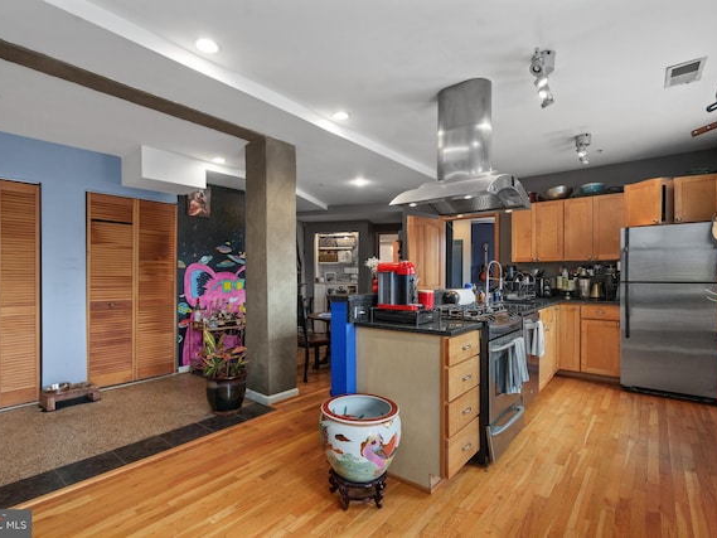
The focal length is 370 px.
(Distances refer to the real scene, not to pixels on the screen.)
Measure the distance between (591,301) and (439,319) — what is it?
2722mm

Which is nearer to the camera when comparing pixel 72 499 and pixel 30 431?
pixel 72 499

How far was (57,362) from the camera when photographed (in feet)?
11.8

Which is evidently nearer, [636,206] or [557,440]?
[557,440]

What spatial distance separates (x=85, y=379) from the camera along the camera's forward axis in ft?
12.3

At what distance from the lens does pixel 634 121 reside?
10.9 feet

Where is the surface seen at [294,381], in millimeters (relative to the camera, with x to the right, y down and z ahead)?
(-630, 1090, 3594)

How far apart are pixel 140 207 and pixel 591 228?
528cm

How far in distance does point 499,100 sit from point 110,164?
3.93m

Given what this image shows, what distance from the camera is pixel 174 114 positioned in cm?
286

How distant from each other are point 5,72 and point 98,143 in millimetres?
1320

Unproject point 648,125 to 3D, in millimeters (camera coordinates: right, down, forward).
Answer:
(2593, -1289, 3415)

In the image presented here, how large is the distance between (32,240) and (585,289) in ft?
19.8

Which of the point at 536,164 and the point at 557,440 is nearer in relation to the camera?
the point at 557,440

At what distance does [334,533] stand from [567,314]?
3.71m

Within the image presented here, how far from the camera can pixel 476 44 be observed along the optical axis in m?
2.16

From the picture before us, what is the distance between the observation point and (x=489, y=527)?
5.93 feet

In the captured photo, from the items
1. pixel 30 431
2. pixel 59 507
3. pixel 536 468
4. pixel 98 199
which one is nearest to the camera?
pixel 59 507

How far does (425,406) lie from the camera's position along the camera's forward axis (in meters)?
2.15

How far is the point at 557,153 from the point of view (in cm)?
418

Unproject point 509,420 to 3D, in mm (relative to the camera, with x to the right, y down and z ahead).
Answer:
(1047, 1052, 2619)

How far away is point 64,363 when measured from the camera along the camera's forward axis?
364 centimetres

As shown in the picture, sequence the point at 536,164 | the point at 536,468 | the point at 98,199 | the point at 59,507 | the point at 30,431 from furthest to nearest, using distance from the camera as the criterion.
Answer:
the point at 536,164, the point at 98,199, the point at 30,431, the point at 536,468, the point at 59,507
